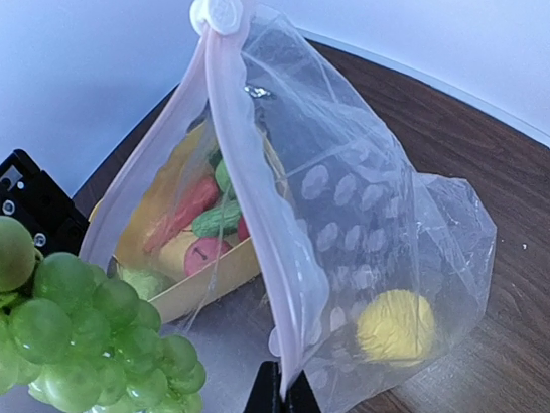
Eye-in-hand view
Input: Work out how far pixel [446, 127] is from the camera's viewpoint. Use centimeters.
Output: 46.5 cm
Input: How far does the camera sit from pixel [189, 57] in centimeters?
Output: 80.1 cm
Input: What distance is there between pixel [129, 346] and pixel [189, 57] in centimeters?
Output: 83.7 cm
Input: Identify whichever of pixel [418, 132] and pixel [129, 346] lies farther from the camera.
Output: pixel [418, 132]
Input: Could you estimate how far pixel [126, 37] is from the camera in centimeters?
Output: 66.9 cm
